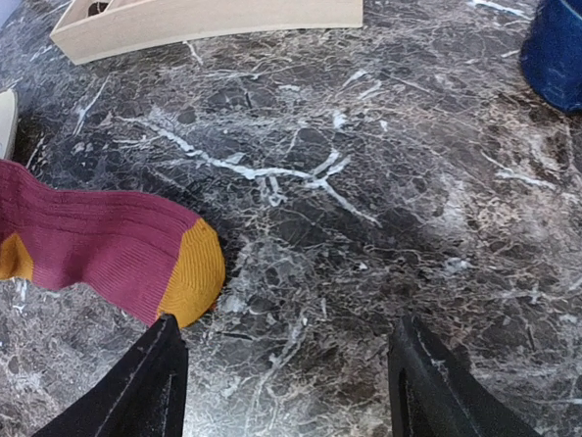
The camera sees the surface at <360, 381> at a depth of 16.6 centimetres.
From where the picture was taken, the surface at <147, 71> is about 27.0 centimetres away.
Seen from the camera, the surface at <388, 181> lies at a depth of 20.0 centimetres.
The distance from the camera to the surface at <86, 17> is 28.0 centimetres.
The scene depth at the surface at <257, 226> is 20.4 centimetres.
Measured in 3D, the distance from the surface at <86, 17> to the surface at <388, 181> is 36.0 centimetres.
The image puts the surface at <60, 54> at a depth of 31.9 centimetres.
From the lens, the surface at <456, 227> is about 18.4 centimetres away.
